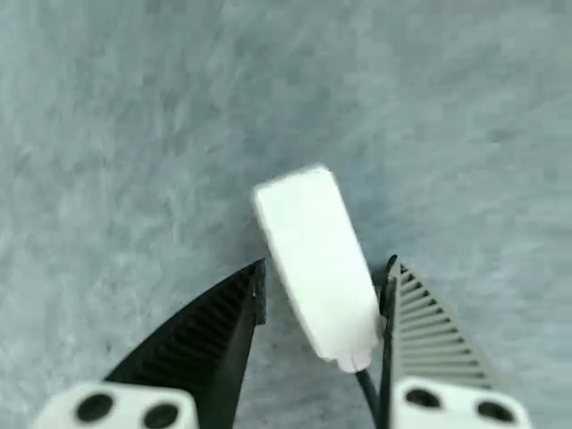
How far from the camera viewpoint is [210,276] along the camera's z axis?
0.431 feet

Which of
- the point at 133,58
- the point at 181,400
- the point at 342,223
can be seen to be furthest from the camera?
the point at 133,58

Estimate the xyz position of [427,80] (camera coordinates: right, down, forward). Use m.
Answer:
(0.040, -0.038, 0.116)

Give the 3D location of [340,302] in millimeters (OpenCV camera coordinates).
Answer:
(14, 23, 105)

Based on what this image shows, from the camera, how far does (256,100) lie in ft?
0.41

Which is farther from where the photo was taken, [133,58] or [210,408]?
[133,58]

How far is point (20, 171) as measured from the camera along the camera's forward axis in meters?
0.14

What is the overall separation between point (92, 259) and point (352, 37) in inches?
4.34

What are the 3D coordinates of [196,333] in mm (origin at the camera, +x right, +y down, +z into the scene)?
(-21, 28, 96)

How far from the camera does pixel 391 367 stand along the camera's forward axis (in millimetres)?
82

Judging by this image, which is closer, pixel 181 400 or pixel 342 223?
pixel 181 400

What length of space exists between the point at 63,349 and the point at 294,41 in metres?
0.13

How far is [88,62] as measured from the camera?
0.13 m

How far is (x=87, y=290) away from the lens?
13.9 cm

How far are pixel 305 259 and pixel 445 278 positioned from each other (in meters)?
0.04

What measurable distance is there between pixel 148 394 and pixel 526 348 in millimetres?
104

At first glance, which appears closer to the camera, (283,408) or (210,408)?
(210,408)

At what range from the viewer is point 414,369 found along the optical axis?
0.08 meters

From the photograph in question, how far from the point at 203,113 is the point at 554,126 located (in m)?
0.10

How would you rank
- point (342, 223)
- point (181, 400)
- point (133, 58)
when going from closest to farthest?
point (181, 400)
point (342, 223)
point (133, 58)

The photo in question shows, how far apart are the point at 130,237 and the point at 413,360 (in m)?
0.10

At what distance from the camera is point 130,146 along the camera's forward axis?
132 mm

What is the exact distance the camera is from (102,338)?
0.458ft
